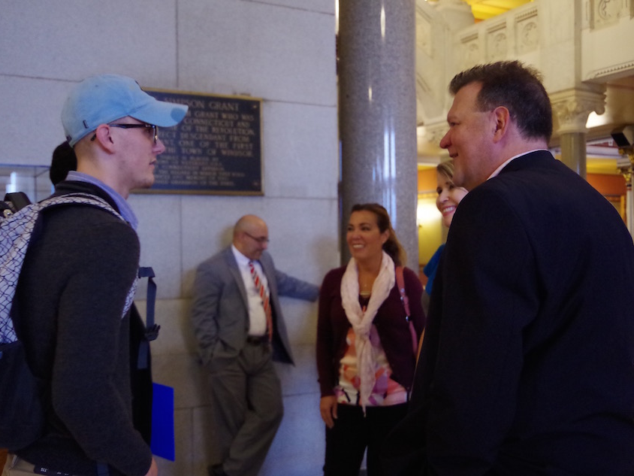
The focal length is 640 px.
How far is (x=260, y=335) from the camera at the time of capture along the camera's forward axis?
4188 mm

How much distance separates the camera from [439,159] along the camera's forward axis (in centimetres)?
2016

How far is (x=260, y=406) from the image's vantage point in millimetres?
4141

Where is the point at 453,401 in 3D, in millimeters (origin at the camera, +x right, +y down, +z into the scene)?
(290, 347, 1362)

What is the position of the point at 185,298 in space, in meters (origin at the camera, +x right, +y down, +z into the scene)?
(-0.84, 0.39, 4.15)

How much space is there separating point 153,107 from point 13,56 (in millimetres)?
2374

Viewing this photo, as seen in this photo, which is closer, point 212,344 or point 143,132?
point 143,132

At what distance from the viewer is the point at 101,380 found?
4.90ft

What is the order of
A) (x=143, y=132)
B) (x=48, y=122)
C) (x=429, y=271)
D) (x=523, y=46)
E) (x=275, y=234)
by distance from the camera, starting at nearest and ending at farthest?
(x=143, y=132)
(x=429, y=271)
(x=48, y=122)
(x=275, y=234)
(x=523, y=46)

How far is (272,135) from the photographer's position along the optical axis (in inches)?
172

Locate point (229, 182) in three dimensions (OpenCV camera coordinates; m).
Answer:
(-0.57, -0.36, 4.22)

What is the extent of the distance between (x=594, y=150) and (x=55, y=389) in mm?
21655

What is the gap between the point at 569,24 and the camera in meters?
12.7

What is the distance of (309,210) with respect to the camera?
449 cm

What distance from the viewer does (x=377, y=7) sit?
4.82 meters

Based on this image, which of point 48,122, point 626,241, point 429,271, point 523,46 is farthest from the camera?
point 523,46

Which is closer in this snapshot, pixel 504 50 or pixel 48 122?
pixel 48 122

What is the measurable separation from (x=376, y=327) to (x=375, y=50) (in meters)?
2.37

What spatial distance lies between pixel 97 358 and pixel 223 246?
2776 millimetres

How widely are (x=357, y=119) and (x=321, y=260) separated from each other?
1.15 metres

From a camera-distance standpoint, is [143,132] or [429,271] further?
[429,271]

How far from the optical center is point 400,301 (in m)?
3.48

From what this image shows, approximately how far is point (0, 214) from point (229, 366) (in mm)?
2519
